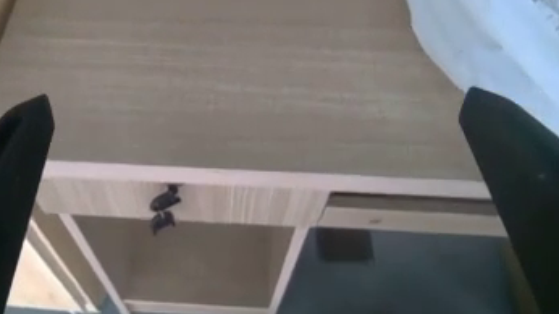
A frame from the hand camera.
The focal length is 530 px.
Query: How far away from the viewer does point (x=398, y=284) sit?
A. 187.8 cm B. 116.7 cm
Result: B.
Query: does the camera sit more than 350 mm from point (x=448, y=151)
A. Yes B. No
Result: A.
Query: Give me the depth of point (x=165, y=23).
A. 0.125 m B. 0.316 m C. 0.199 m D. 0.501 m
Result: D.
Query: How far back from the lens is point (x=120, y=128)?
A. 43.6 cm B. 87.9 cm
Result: A.
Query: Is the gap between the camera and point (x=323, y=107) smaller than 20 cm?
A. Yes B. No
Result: B.
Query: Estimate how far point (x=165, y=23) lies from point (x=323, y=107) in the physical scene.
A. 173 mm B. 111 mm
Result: A.
